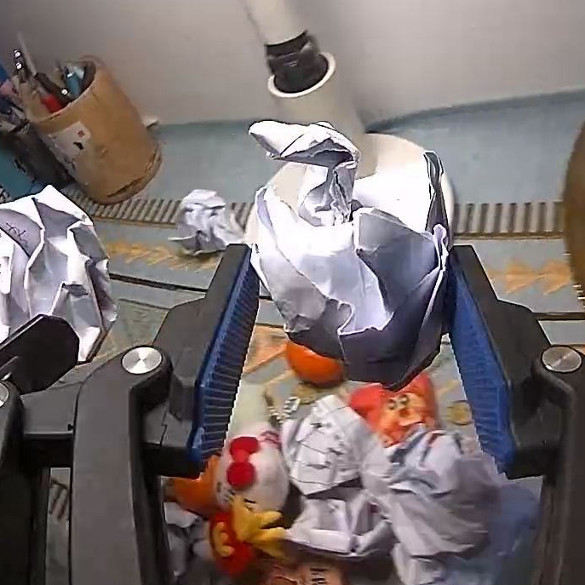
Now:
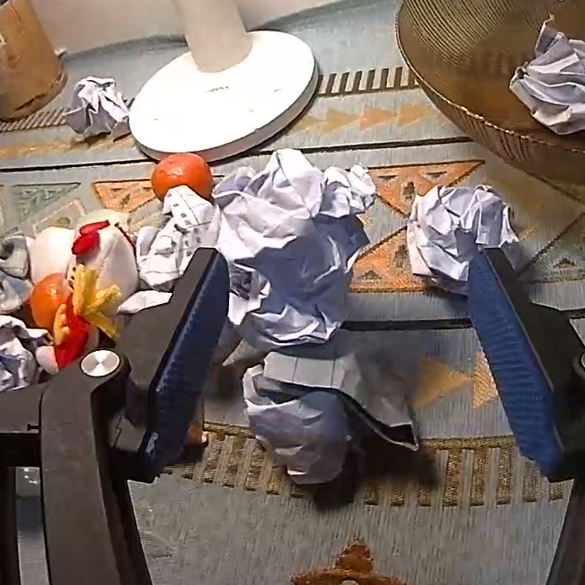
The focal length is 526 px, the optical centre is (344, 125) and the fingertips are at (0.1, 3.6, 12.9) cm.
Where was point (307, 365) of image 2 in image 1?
out of view
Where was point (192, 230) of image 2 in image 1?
[345, 451]
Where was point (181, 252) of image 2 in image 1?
[335, 470]
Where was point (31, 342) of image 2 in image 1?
[185, 534]
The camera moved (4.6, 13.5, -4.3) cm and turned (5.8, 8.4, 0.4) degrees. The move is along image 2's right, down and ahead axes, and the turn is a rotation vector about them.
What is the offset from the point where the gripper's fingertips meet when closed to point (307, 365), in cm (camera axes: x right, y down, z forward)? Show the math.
Same point in image 1: out of view, so can't triangulate
Estimated depth ≈ 17.6 cm
Right of the camera ≈ -1.3 cm
Down from the camera ≈ 8.7 cm
Offset = (right, down, depth) - fingertips = (-1.3, 8.7, 17.6) - (0.1, 3.6, 12.9) = (-1.4, 5.1, 4.7) cm
Between the fingers? no
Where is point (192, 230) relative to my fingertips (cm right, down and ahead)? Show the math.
Same point in image 1: (345, 451)
Lens distortion: too large to triangulate
Estimated depth ≈ 25.4 cm
Right of the camera ≈ -7.7 cm
Down from the camera ≈ 5.3 cm
Offset = (right, down, depth) - fingertips = (-7.7, 5.3, 25.4) - (0.1, 3.6, 12.9) = (-7.8, 1.7, 12.5) cm
Between the fingers? no
